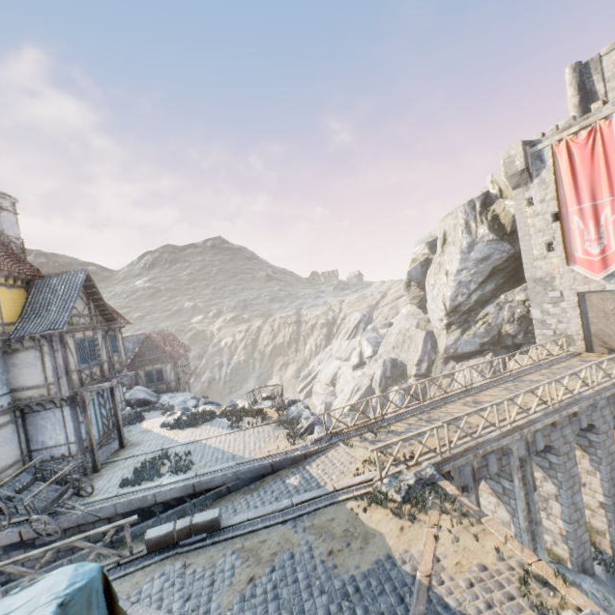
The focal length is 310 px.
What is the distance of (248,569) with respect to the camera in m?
7.77

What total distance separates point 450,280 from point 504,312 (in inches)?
206

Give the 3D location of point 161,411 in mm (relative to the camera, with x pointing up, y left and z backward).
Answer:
(-8027, 11257, -23790)

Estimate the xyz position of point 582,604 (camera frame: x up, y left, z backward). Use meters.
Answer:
(-5.44, -5.03, -5.64)

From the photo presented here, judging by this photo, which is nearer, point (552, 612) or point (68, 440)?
point (552, 612)

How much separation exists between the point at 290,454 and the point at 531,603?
8966mm

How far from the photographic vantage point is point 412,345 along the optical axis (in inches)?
1396

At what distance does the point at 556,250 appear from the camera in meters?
20.6

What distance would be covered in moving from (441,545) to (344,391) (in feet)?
104

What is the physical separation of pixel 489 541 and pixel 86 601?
817 cm

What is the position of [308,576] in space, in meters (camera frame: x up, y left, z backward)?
(-6.33, -0.04, -7.25)

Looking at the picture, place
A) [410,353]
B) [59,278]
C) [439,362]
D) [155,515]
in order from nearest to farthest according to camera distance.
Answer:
[155,515]
[59,278]
[439,362]
[410,353]

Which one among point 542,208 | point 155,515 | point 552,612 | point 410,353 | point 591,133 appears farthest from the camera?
point 410,353

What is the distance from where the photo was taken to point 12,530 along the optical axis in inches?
436

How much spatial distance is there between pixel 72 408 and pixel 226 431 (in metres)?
7.42

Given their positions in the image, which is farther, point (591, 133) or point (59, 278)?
point (591, 133)

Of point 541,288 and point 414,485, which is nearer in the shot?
point 414,485

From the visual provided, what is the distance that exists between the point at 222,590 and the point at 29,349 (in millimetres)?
13369

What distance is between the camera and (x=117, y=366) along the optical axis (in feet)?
68.8

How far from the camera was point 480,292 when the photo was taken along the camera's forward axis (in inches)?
1051

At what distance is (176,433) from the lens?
18321 millimetres

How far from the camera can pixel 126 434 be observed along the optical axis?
1970 centimetres

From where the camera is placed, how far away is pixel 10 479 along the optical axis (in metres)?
11.6
